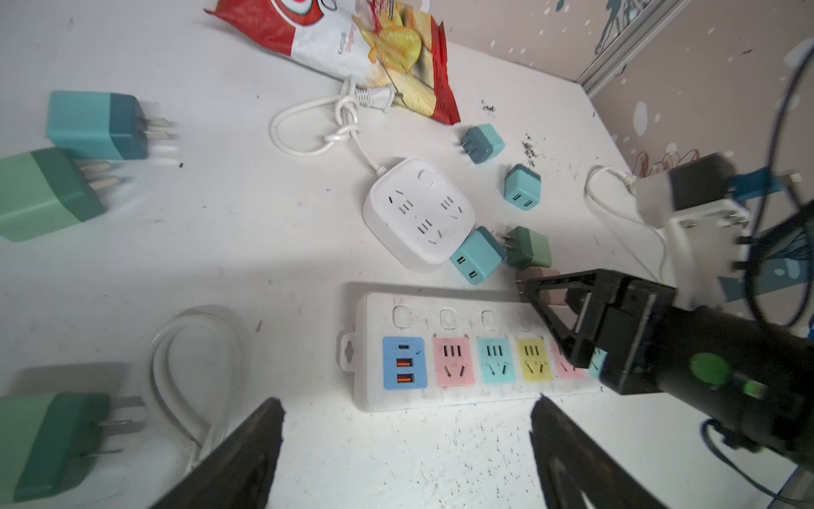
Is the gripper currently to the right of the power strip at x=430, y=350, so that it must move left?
No
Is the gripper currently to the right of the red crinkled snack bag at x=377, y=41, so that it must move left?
Yes
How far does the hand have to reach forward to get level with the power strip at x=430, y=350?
About 10.5 centimeters, forward only.
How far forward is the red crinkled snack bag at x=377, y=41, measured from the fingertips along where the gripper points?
Around 34.7 centimeters to go.
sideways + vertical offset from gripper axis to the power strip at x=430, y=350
In the gripper's frame, pointing the fingers straight at the power strip at x=430, y=350 calls for a shift of 2.2 centimeters to the right and 8.0 centimeters down.
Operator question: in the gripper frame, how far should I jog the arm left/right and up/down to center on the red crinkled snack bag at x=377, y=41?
Move the gripper 2.8 centimeters to the left and 14.1 centimeters up.
